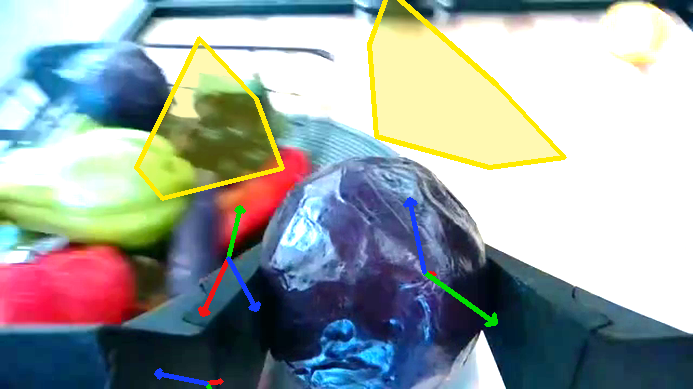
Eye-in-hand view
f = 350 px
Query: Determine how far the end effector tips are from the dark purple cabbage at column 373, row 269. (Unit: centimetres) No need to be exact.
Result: 3
